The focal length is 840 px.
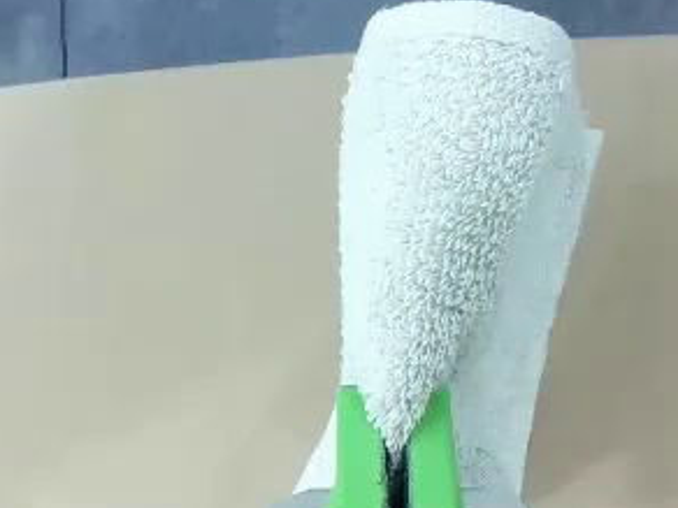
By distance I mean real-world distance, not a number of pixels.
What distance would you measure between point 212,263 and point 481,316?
26.6 centimetres

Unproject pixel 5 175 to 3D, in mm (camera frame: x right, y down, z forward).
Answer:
(-188, -43, 450)

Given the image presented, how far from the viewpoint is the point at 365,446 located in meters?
0.13

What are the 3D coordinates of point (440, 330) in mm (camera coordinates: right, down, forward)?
(16, 12, 136)

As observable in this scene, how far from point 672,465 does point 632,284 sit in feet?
0.24

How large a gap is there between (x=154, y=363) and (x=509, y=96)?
30.1 centimetres

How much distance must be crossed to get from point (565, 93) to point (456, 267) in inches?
1.44

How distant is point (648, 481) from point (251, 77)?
0.829 feet

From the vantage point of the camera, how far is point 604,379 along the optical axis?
32.1cm

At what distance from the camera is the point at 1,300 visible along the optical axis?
17.47 inches

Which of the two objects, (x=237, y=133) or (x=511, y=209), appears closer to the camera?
(x=511, y=209)

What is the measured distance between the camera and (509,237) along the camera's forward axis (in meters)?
0.14

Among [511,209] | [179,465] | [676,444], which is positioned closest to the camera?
[511,209]

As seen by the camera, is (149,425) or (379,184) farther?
(149,425)

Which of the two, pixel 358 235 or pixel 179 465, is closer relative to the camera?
pixel 358 235

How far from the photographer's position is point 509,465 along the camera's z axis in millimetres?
158

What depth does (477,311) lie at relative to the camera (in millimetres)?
138

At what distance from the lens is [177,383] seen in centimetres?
39.5

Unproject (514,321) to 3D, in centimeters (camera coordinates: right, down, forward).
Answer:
(3.1, 1.2, 14.6)

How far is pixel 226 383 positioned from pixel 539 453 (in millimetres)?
146

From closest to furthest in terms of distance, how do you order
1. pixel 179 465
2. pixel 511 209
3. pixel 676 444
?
pixel 511 209, pixel 676 444, pixel 179 465

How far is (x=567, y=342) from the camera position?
0.33 meters

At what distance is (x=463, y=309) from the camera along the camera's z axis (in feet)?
0.45
